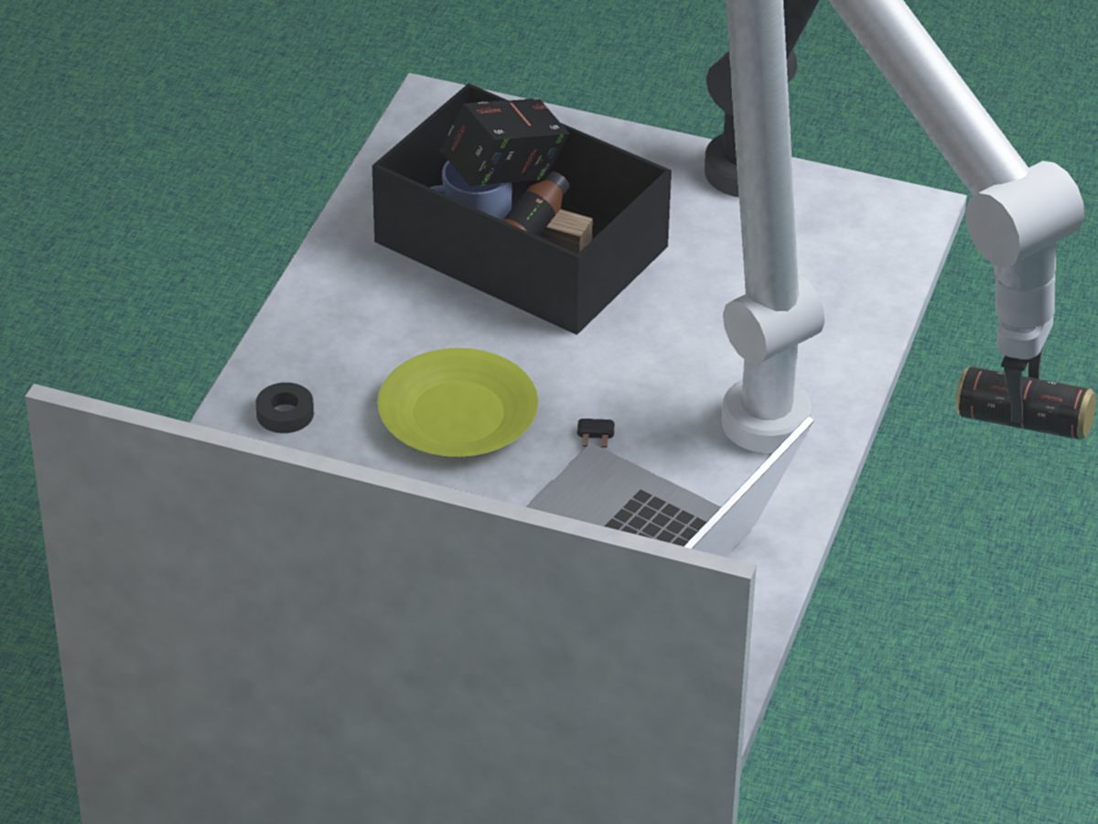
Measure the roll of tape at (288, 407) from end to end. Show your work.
Actual size ≈ 6.5 cm
Opposite edges: (256, 407), (313, 407)
Size in pixels = 313 - 256 = 57 px
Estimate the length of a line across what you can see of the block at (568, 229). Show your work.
Actual size ≈ 5.2 cm
Opposite edges: (551, 221), (591, 239)
Size in pixels = √((591 - 551)² + (239 - 221)²) = 44 px
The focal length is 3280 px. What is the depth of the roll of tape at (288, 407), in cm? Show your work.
Depth = focal length · actual size / size in pixels = 3280 · 6.5 / 57 = 374.0 cm
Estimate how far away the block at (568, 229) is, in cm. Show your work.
Depth = focal length · actual size / size in pixels = 3280 · 5.2 / 44 = 387.6 cm
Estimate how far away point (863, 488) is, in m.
4.986
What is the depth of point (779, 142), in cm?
351.5
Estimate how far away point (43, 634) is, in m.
4.744
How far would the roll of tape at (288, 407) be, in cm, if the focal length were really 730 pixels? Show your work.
Depth = focal length · actual size / size in pixels = 730 · 6.5 / 57 = 83.2 cm
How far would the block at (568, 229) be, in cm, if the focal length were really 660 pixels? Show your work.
Depth = focal length · actual size / size in pixels = 660 · 5.2 / 44 = 78.0 cm
